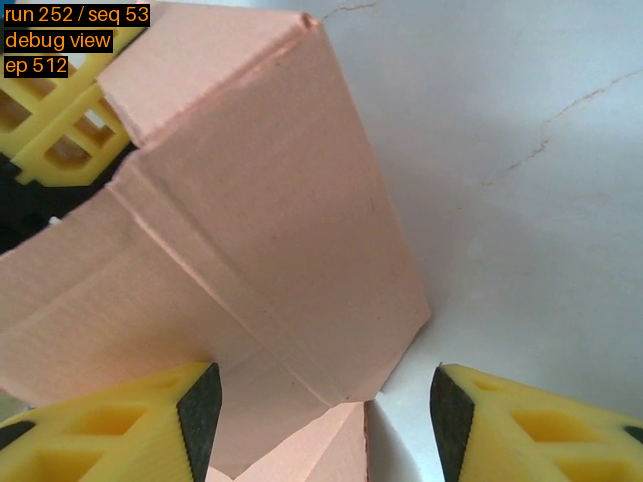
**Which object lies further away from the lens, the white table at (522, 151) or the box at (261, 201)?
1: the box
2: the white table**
2

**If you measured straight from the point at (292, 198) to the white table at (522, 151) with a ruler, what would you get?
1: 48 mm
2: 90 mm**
2

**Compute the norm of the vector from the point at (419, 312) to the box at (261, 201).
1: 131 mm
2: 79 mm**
2

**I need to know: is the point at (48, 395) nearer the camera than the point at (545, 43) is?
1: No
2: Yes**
2

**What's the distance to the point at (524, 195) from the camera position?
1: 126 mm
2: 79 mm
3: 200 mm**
1

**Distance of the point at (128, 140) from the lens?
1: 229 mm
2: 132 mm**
2

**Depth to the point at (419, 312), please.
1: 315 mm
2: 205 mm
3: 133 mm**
3

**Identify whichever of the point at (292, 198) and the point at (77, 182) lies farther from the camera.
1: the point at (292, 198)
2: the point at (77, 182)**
2

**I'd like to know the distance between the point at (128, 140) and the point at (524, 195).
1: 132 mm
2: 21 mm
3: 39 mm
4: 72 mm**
1

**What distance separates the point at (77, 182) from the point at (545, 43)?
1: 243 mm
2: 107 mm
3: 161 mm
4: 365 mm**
3

